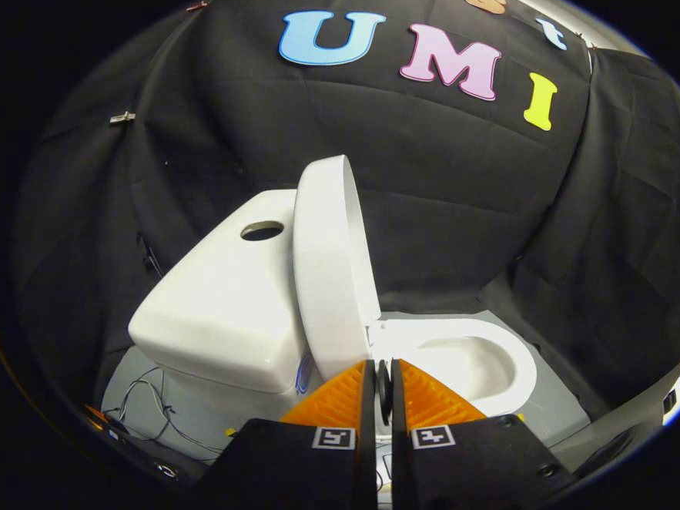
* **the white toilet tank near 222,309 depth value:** 15.0 cm
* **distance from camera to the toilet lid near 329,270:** 13.5 cm
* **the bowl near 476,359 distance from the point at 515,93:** 100.1 cm
